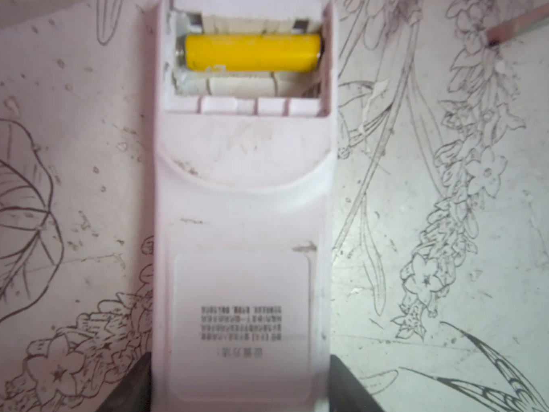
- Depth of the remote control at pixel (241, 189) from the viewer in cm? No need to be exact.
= 8
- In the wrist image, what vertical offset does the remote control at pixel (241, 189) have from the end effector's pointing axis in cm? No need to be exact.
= up: 6
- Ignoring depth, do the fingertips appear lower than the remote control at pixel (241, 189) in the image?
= yes
